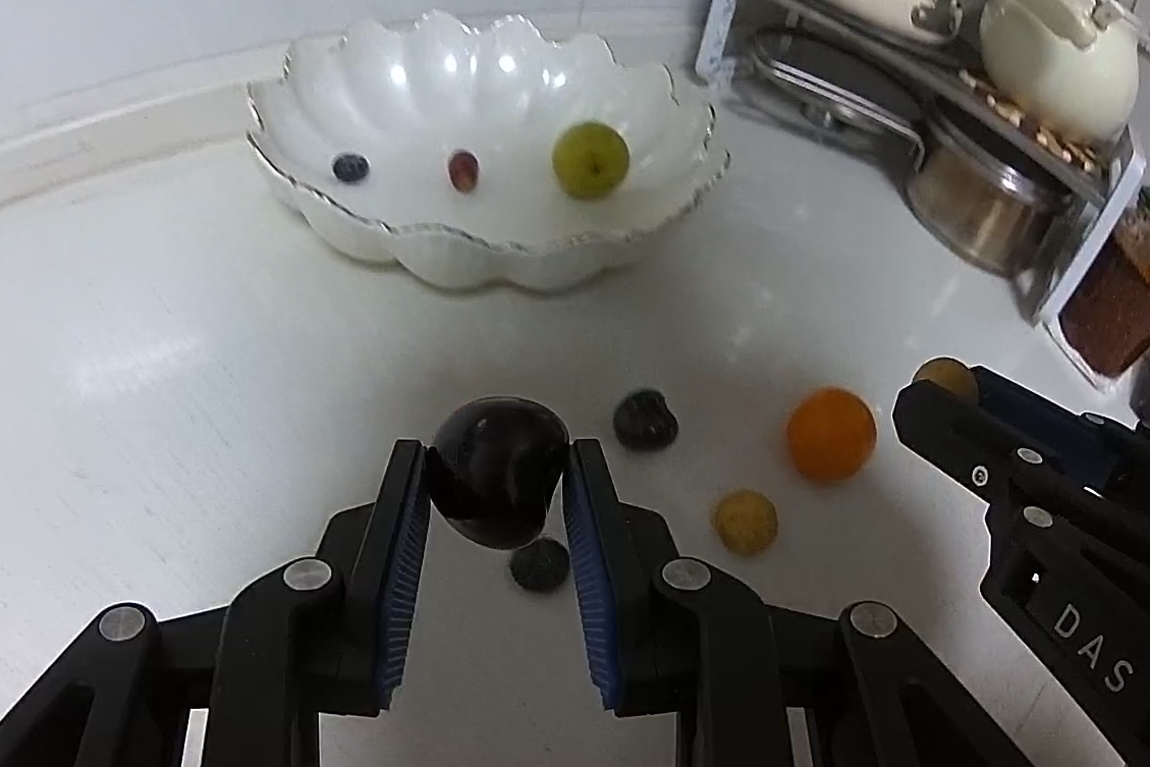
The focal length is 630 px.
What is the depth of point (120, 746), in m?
0.045
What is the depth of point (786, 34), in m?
0.596
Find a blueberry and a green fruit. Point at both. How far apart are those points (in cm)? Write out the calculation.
Blueberry: pixel (646, 426), depth ≈ 25.7 cm
Green fruit: pixel (590, 155), depth ≈ 36.7 cm
Gap in the image plane ≈ 14.0 cm
Depth gap = 36.7 - 25.7 = 11.0 cm
Total distance = √(gap in the image plane² + depth gap²) = √(14.0² + 11.0²) = 17.8 cm
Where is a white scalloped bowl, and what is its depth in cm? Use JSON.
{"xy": [431, 91], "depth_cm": 44.8}
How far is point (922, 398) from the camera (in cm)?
13.5
